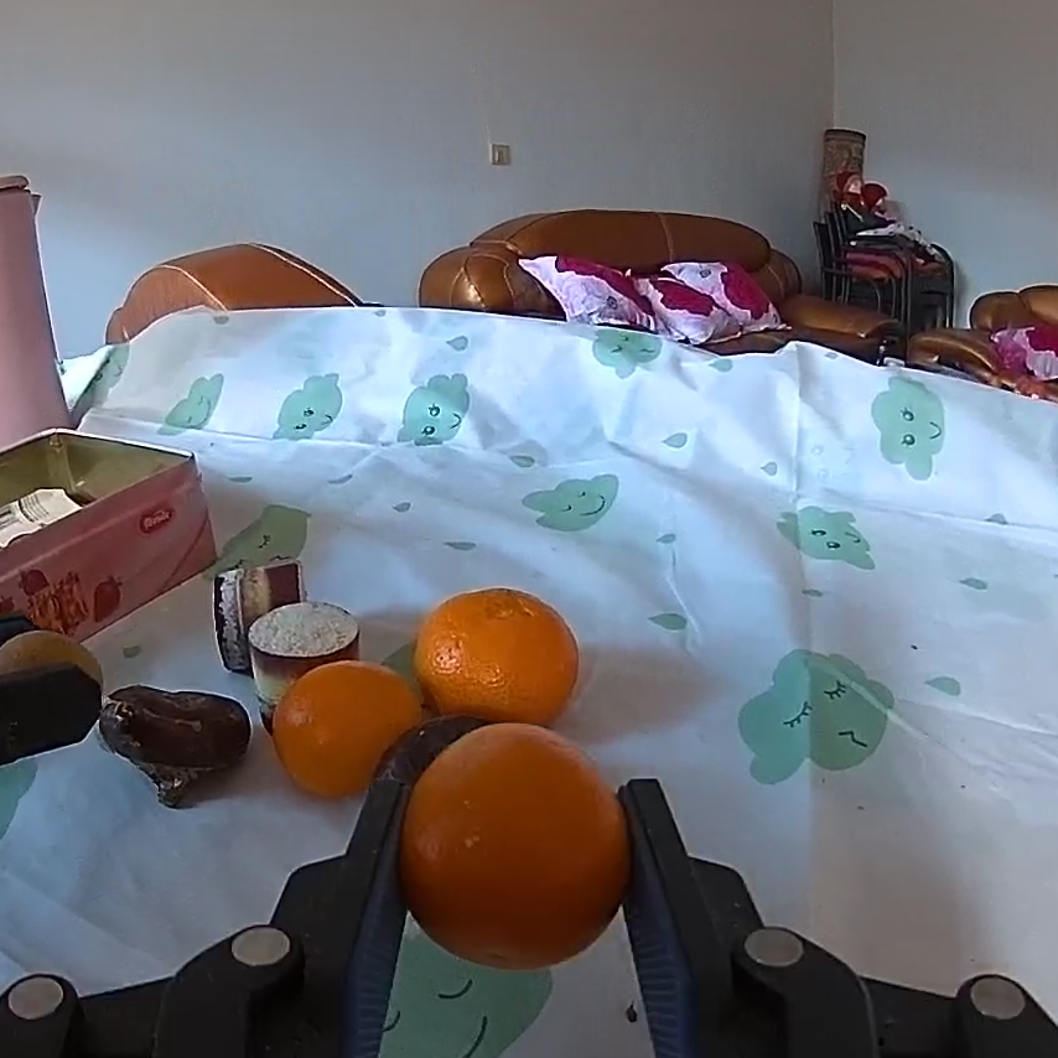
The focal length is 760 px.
Side to side, the width of the orange near (x=515, y=850) is about 1.2 in.
The camera sees the orange near (x=515, y=850) at a depth of 3.8 in.
